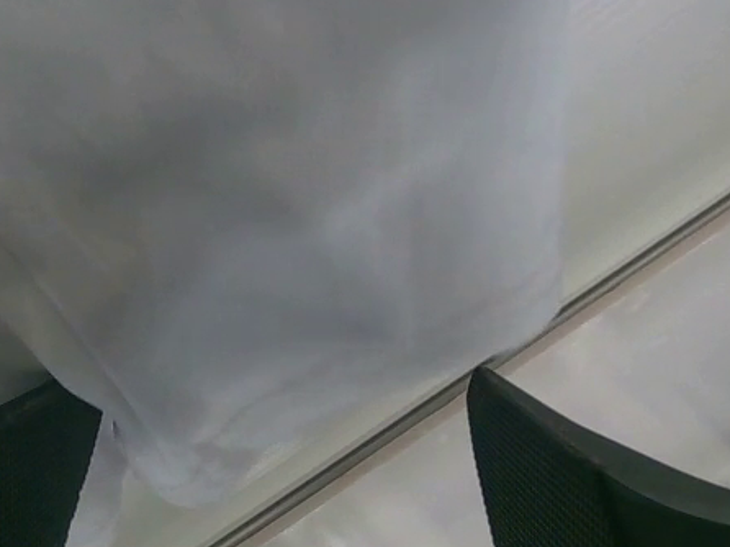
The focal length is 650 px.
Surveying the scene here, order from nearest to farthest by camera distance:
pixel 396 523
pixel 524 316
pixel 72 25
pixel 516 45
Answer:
pixel 72 25
pixel 516 45
pixel 524 316
pixel 396 523

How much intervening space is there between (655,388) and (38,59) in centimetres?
29.3

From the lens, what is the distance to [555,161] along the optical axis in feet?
0.57

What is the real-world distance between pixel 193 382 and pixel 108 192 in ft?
0.17

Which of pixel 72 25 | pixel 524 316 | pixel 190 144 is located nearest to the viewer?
pixel 72 25

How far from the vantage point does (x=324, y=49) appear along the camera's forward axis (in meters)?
0.12

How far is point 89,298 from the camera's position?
127 millimetres

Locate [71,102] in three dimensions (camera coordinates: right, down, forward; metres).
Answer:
(-0.049, -0.029, 0.104)

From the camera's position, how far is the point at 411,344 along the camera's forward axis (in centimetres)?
18.7

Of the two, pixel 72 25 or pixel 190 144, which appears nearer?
pixel 72 25

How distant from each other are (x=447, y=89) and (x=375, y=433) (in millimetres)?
125

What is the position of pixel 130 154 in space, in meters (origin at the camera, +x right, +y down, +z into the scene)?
(-0.043, -0.022, 0.115)

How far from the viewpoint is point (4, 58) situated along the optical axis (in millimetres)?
94

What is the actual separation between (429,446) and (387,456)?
0.060 feet

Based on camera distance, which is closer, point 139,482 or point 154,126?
point 154,126

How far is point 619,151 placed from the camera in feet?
0.60

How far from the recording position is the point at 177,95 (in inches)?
4.40

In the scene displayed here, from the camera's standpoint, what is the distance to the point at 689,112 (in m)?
0.19

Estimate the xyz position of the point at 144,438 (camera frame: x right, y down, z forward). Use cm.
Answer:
(-5.4, 4.1, 15.3)

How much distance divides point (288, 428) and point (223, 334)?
0.164 feet

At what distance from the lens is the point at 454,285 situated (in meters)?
0.18

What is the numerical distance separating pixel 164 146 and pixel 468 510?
0.24 m

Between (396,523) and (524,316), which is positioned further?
(396,523)
